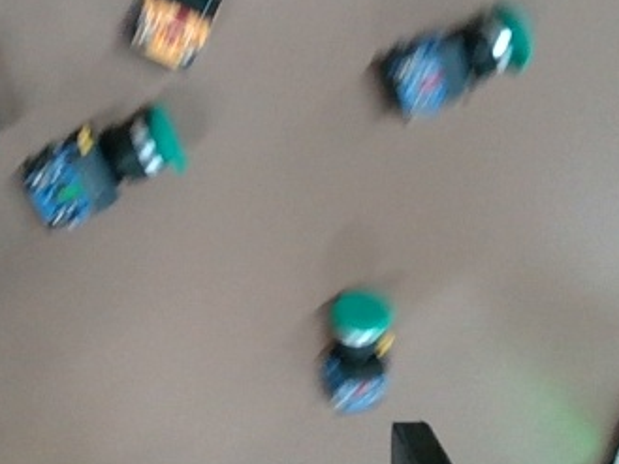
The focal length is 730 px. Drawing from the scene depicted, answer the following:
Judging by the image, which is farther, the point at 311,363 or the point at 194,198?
the point at 311,363

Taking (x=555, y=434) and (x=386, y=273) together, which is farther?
(x=555, y=434)

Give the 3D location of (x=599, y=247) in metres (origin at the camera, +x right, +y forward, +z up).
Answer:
(0.205, 0.548, -0.009)

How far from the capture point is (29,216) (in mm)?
377

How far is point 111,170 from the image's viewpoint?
1.169 feet

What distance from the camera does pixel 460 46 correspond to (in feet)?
1.30

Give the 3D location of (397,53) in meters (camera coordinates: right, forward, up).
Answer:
(0.048, 0.402, 0.099)

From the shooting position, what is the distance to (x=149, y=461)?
49.1 centimetres

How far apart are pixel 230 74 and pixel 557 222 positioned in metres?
0.27

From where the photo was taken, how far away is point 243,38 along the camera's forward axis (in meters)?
0.37

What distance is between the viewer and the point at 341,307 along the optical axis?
0.47 m

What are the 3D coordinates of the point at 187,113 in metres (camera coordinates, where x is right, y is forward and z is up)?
(-0.066, 0.383, 0.064)

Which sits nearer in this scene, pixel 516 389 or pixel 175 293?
pixel 175 293

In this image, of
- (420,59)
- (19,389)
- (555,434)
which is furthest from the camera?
(555,434)

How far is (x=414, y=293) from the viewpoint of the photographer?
505 millimetres

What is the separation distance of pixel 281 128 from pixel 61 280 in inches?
5.96

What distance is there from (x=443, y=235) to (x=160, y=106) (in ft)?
0.70

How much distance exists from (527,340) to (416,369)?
0.299ft

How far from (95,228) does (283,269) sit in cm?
12.1

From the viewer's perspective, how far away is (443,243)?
19.40 inches

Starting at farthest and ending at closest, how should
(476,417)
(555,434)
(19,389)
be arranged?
(555,434)
(476,417)
(19,389)

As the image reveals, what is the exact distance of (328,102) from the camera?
41.1 cm

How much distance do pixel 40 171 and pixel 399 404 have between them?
325 millimetres
